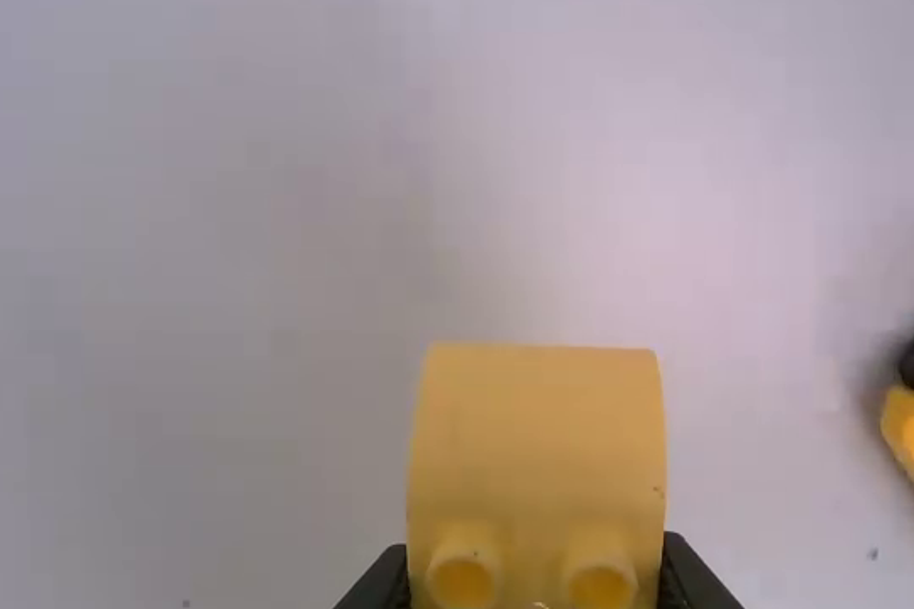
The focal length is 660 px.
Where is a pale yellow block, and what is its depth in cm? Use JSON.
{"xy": [539, 440], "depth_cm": 8.0}
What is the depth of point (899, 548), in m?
0.168
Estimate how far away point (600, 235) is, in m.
0.151
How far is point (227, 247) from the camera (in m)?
0.147
